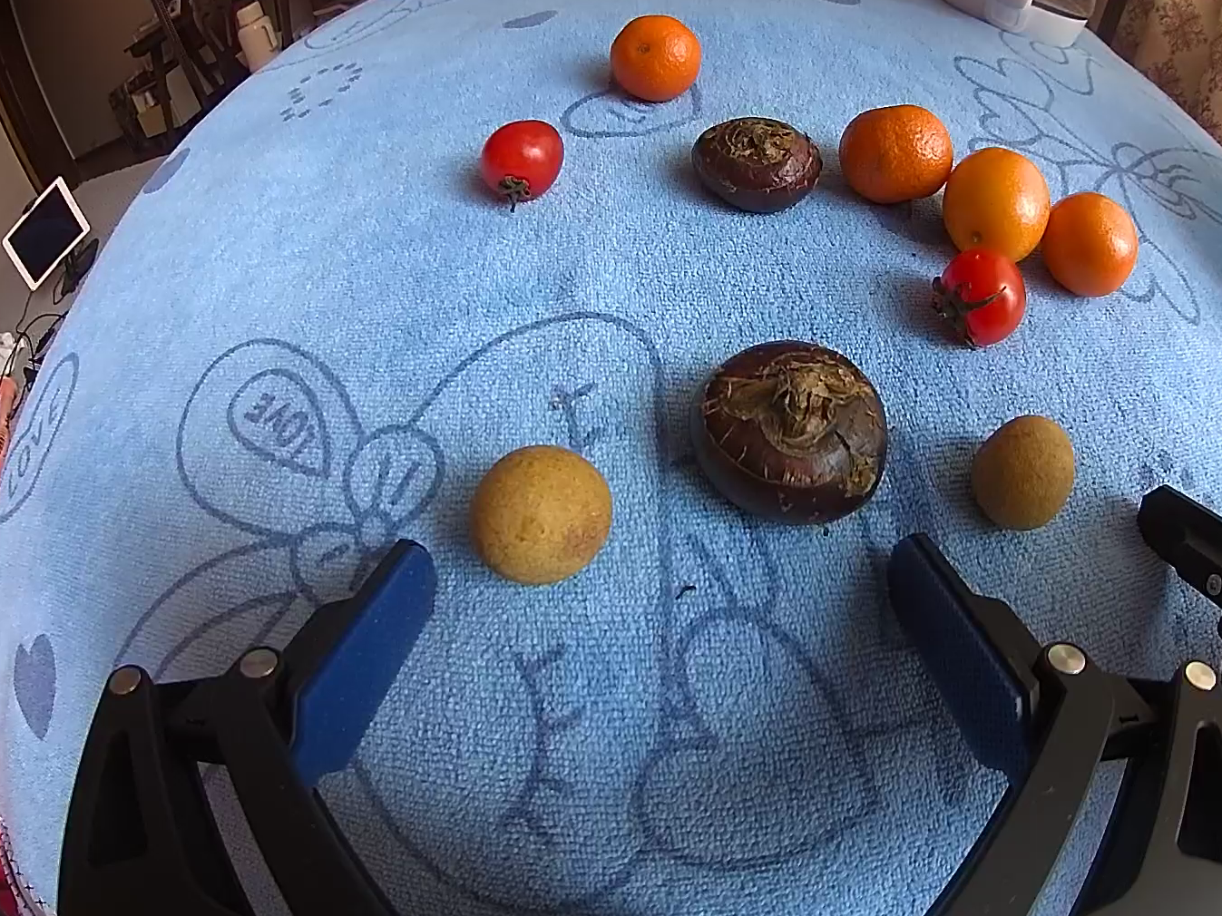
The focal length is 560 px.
<question>If image x increased to the left instead, would the x of the red cherry tomato at [982, 290] minus the x of the tan round fruit at [542, 503] be negative or positive? Return JSON.</question>
<answer>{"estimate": "negative"}</answer>
<question>If your eyes travel up the frame, which of the tan round fruit at [542, 503] or the red cherry tomato at [982, 290] is the final one they meet? Return JSON.</question>
<answer>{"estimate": "the red cherry tomato"}</answer>
<question>To narrow the gap between the tan round fruit at [542, 503] and the red cherry tomato at [982, 290] by nudging only the red cherry tomato at [982, 290], which side of the red cherry tomato at [982, 290] do you touch, left or right, in the camera's view? Return JSON.</question>
<answer>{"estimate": "right"}</answer>
